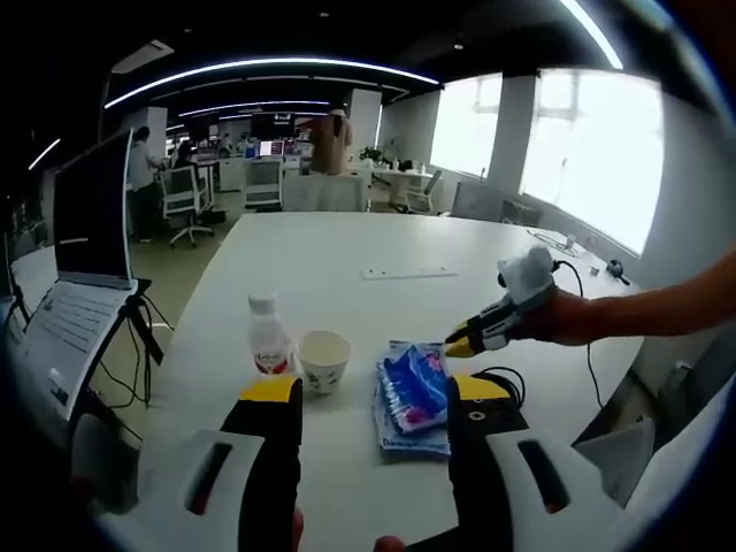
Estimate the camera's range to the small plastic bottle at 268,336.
0.253 meters.
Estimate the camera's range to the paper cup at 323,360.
0.302 meters.
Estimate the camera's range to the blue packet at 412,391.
0.318 meters.
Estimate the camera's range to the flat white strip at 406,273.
0.695 meters.
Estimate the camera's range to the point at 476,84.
2.965 meters.
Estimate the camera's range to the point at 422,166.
3.896 meters.
